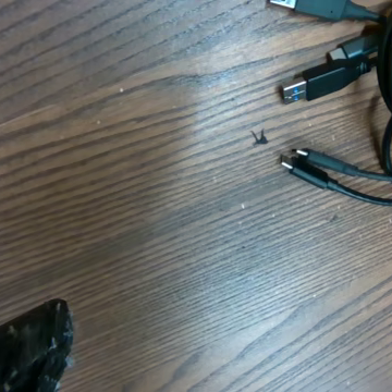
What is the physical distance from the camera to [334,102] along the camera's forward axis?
0.188 m

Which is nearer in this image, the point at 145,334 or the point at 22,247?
the point at 22,247

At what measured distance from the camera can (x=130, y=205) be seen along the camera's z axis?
195 millimetres

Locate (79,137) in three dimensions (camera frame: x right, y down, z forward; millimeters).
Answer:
(-57, -29, 184)

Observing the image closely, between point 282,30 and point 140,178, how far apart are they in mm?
106

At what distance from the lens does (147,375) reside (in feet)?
0.742

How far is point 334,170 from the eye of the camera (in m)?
0.187

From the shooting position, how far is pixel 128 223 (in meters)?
0.198

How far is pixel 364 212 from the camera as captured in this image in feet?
0.684

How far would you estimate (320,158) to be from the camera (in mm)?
185

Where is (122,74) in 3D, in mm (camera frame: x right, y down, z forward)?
(-35, -59, 177)

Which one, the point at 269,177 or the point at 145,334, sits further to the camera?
the point at 145,334

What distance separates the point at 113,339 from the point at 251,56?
0.582 ft

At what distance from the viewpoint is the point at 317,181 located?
0.619 ft

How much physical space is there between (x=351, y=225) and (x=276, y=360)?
0.341 feet

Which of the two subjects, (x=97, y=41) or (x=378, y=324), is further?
(x=378, y=324)

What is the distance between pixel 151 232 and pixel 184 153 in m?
0.047
